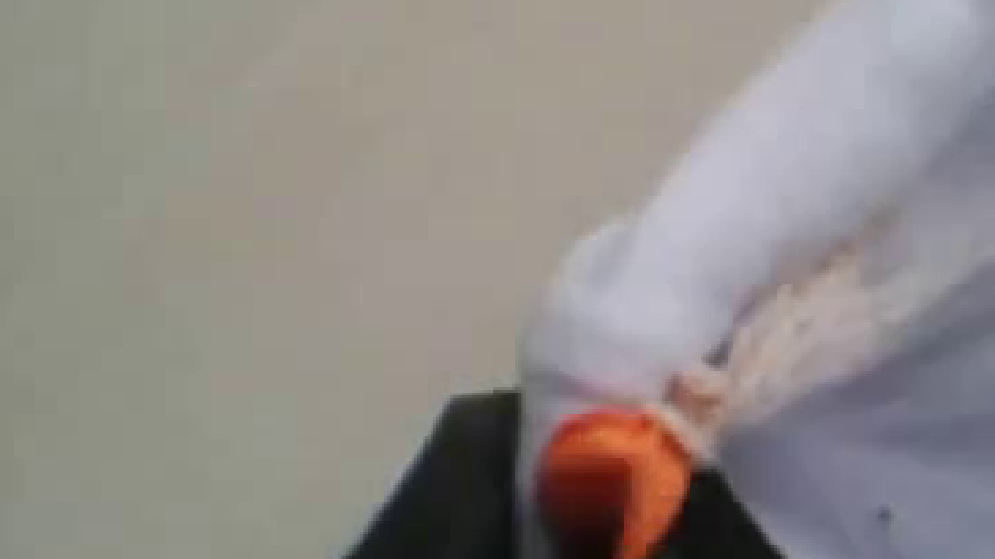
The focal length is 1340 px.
Q: how far are the fingertips from the orange neck tag seen at (x=609, y=484)? Use mm. Just the number. 29
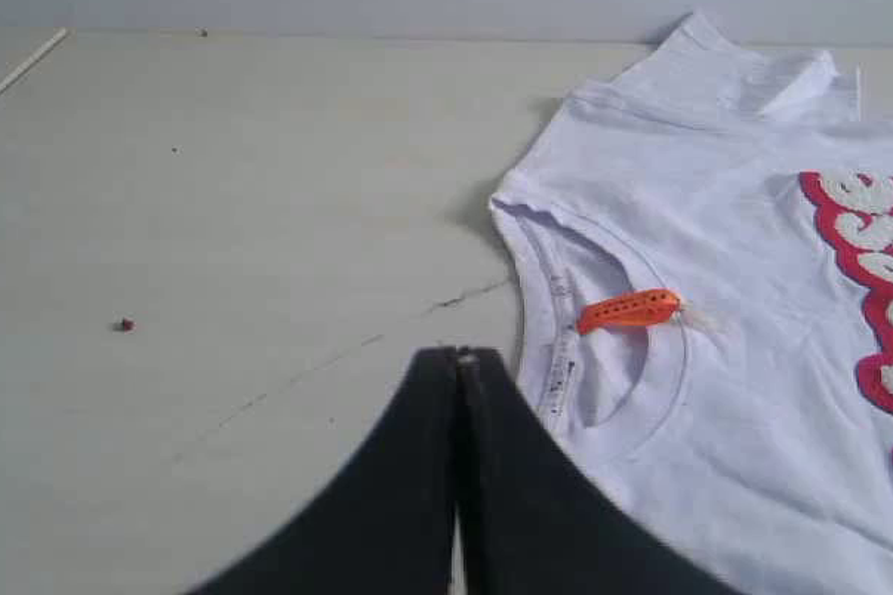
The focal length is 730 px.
Q: how far are the fingertips from the collar seen at (x=533, y=327)? Use mm. Just the number. 250
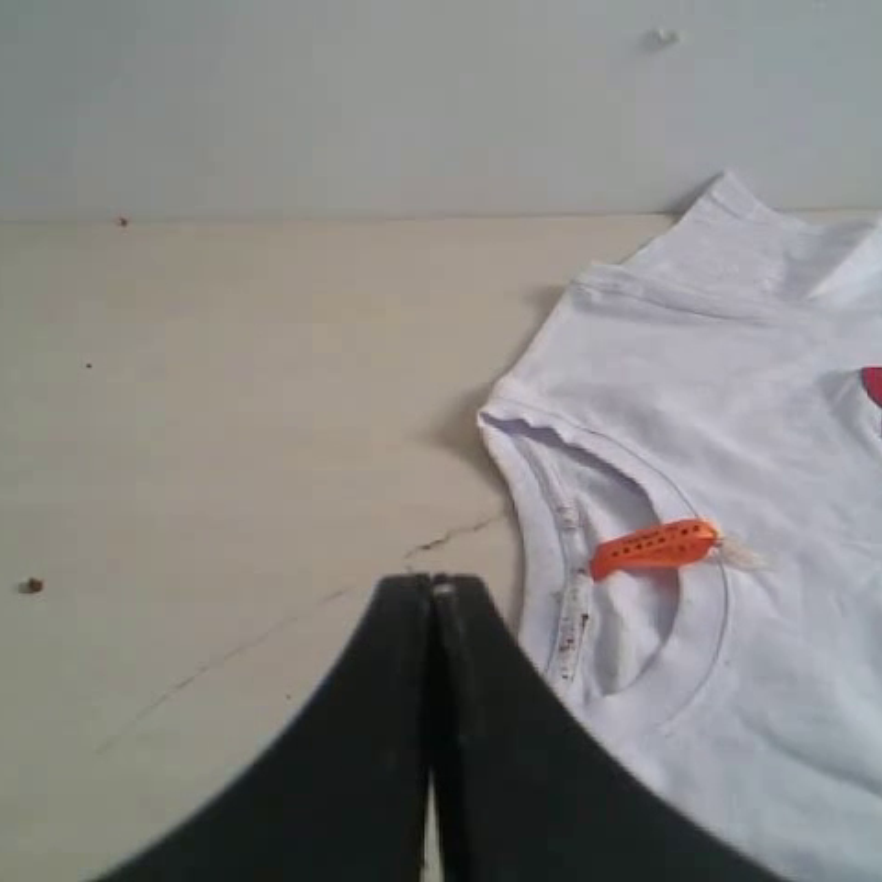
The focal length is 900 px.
Q: how far are the fingertips from the collar seen at (x=577, y=550)? Use mm. Just the number. 265
